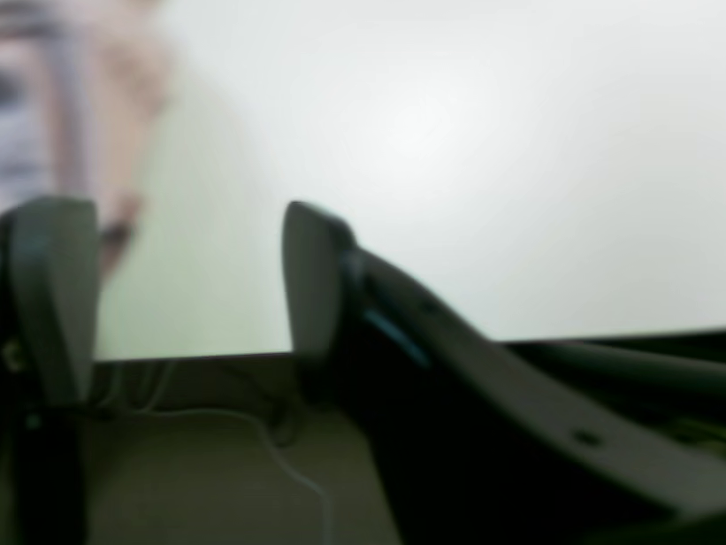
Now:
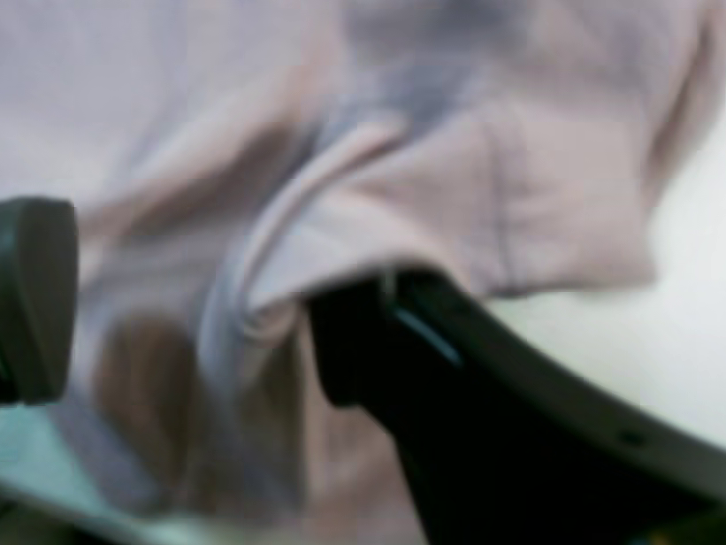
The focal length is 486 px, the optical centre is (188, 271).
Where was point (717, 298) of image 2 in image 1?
[241, 66]
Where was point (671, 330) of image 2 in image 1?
[219, 95]
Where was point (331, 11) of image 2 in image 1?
out of view
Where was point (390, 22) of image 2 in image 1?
out of view
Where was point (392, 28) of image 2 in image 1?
out of view
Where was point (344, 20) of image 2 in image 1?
out of view
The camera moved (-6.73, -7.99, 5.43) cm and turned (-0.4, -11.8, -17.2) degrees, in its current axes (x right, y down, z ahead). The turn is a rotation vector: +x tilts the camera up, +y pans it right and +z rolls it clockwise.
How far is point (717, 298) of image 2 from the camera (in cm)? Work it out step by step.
Same point in image 1: (241, 66)
Lens distortion: too large to triangulate
Depth ≈ 14.0 cm
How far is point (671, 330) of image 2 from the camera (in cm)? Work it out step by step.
Same point in image 1: (219, 95)
Lens distortion: too large to triangulate
Depth ≈ 14.2 cm
